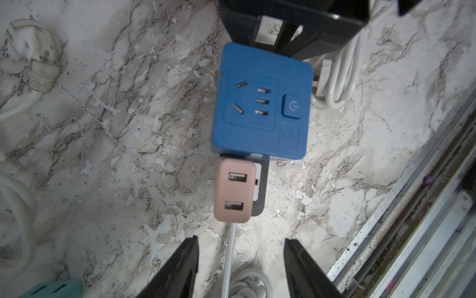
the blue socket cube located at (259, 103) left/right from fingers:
Right: 1.1 centimeters.
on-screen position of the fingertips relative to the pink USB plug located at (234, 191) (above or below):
Below.
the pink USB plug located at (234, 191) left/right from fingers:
Left: 0.4 centimeters.
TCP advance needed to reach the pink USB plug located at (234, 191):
2.3 centimeters.
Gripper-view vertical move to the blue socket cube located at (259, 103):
Up.
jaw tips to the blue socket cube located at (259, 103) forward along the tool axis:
3.4 centimeters.
